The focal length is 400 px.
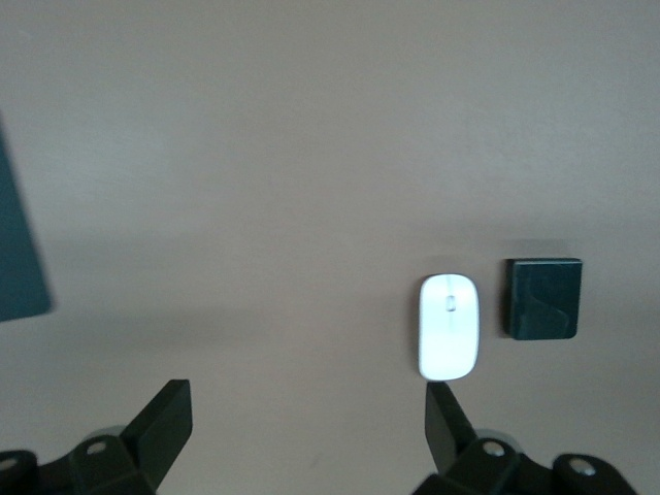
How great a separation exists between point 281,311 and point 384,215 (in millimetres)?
142

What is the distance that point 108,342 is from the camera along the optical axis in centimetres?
40.4

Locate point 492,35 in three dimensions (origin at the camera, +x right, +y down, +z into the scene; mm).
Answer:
(150, -204, 373)

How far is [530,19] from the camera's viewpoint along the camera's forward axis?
1.220 feet

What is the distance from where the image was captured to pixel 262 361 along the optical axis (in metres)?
0.41

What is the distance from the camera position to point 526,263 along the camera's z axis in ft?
1.28

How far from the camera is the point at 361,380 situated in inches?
16.51

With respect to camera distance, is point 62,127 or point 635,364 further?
point 635,364

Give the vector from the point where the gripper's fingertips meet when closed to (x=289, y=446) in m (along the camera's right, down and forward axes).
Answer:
(-0.037, 0.146, 0.263)

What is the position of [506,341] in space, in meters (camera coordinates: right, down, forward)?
(0.182, 0.094, 0.418)

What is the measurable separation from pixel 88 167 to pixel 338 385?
328 mm

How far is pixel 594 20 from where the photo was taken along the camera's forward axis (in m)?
0.37

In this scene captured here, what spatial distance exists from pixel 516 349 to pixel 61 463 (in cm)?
41.3

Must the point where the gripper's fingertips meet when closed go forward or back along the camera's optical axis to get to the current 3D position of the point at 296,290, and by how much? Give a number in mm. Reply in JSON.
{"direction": "forward", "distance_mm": 238}

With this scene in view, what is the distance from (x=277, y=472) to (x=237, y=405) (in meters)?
0.09

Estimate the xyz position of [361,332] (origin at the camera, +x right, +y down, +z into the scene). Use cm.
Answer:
(2.9, 8.3, 41.2)

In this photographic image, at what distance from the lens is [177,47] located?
0.37 metres

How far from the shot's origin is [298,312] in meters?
0.41

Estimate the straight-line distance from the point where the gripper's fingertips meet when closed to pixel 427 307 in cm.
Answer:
24.4

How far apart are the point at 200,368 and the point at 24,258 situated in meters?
0.20

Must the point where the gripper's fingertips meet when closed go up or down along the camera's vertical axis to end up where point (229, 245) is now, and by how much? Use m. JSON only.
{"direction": "up", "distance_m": 0.068}

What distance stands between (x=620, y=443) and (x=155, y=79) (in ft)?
2.02

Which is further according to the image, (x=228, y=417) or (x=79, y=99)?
(x=228, y=417)

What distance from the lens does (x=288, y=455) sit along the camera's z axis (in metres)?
0.43

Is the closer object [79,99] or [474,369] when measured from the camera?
[79,99]
